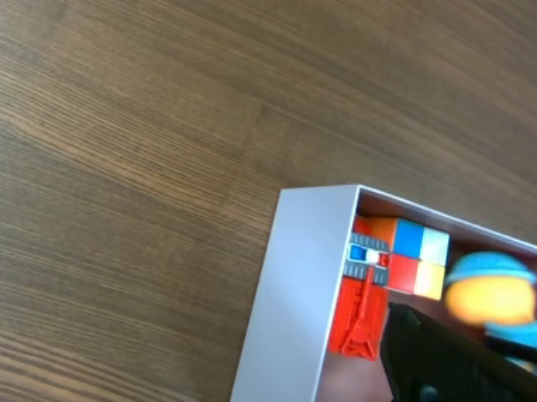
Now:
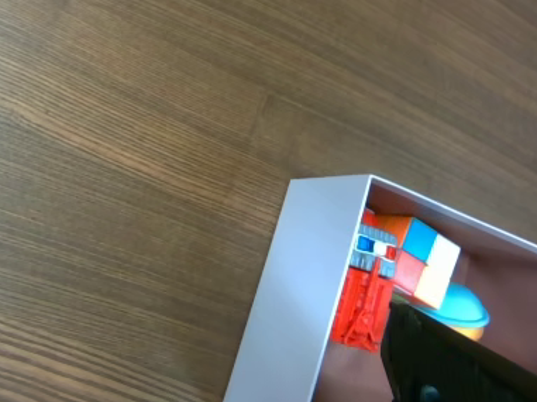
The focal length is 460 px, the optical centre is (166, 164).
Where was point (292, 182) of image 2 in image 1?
[283, 192]
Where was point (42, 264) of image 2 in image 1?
[38, 275]
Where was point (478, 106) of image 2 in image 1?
[470, 115]
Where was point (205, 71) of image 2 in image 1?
[199, 82]
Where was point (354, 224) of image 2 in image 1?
[345, 234]
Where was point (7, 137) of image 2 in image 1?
[3, 149]
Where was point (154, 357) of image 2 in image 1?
[150, 368]
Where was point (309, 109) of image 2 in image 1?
[303, 119]
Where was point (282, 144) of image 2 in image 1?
[276, 154]
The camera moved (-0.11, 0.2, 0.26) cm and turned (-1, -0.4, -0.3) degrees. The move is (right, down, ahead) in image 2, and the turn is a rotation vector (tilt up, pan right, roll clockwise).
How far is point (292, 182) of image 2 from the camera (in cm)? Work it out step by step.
In image 1: (283, 192)
Lens distortion: small
With the camera's turn undone = (283, 192) rotated by (1, 0.4, 0.3) degrees = (286, 185)
Shift in x = 286 - 292 = -6 px, too small to triangulate
Estimated depth ~ 35.0 cm
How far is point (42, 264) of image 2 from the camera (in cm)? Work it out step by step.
In image 1: (38, 275)
Lens distortion: small
With the camera's turn undone = (38, 275) rotated by (1, 0.4, 0.3) degrees = (41, 266)
Shift in y = 266 - 264 = 2 px, too small to triangulate
Estimated depth ~ 30.2 cm
